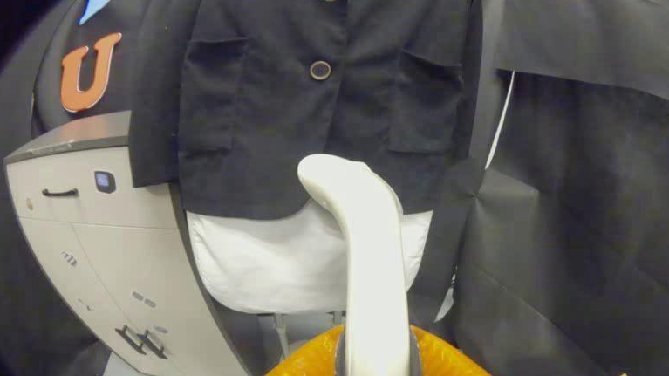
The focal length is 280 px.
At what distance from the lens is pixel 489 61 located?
73.2 cm

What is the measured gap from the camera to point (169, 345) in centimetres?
51.8

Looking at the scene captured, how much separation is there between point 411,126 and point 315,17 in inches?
7.80

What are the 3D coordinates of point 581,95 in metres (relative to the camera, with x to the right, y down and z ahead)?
(0.617, -0.313, 0.478)

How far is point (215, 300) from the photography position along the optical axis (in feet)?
1.612

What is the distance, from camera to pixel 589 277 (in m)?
0.459

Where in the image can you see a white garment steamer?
(370, 284)

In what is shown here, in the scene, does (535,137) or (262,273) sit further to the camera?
(535,137)

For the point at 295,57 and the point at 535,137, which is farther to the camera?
the point at 535,137

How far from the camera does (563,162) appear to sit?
574mm

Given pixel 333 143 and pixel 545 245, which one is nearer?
pixel 333 143

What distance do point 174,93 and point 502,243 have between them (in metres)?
0.990

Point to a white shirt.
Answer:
(286,263)

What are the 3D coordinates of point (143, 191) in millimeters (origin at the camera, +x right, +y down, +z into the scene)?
(-279, -5, 334)

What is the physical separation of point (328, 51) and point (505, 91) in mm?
783

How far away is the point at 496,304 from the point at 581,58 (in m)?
0.963

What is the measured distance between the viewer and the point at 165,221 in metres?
0.364

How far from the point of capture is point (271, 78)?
0.290 metres

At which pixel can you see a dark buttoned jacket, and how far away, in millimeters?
(331, 75), 296 millimeters

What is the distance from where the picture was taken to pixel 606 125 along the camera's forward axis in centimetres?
41.0
